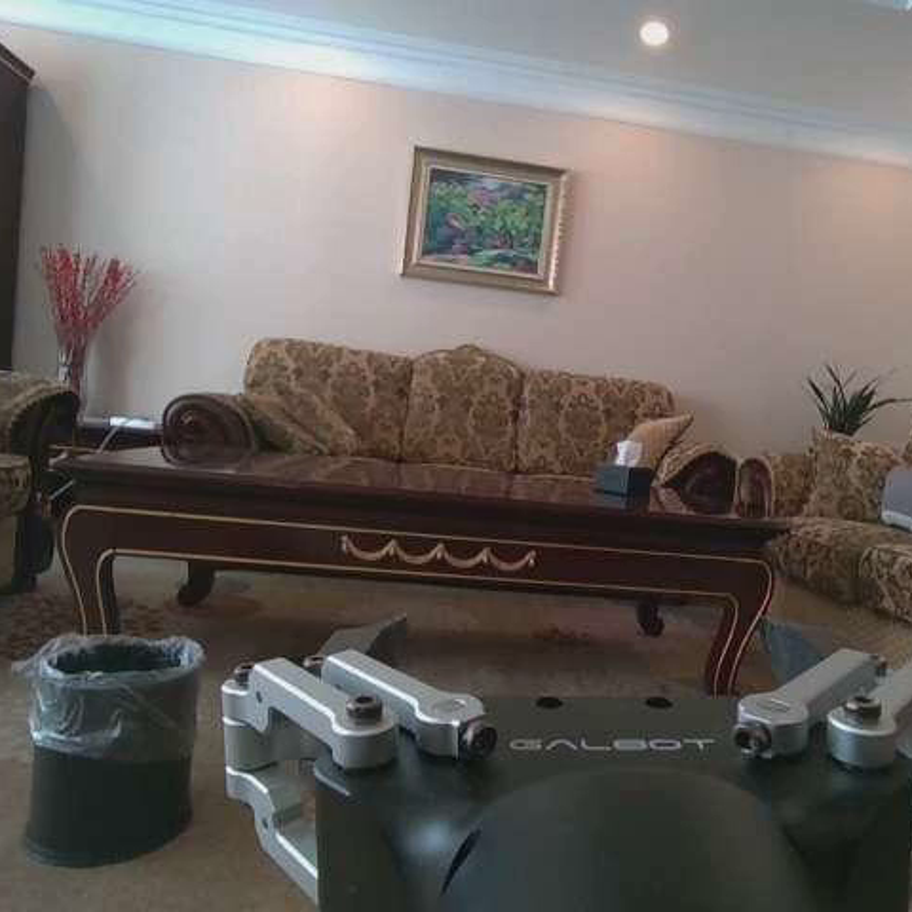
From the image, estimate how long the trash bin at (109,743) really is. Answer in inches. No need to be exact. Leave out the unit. 14
